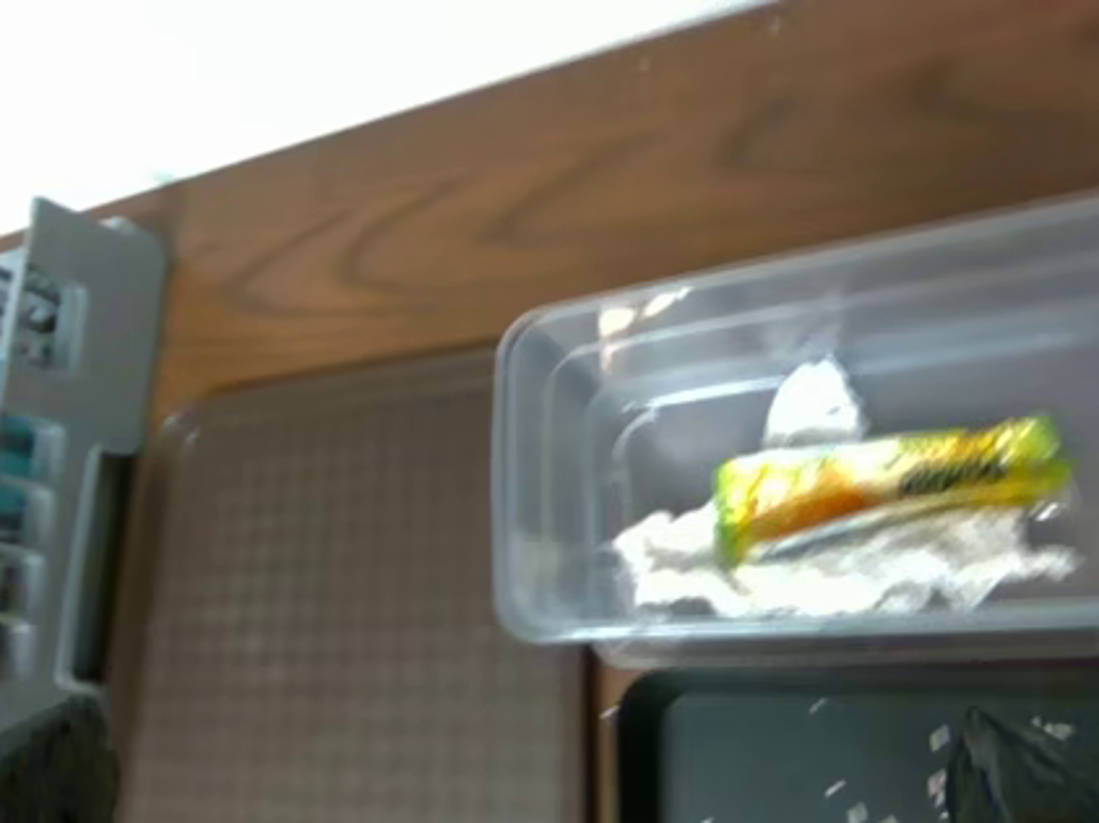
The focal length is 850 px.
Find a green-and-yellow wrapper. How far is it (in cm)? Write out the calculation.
Location: (785, 490)
Edges: (718, 513), (1058, 445)
Span in pixels = √((1058 - 718)² + (513 - 445)²) = 347 px
Physical span ≈ 13.2 cm
Depth = focal length × physical span / span in pixels = 850 × 13.2 / 347 = 32.3 cm
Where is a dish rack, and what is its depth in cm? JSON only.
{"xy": [55, 300], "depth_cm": 51.9}
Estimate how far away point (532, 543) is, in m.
0.330
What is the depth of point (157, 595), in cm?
51.8
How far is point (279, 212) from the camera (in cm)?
56.5
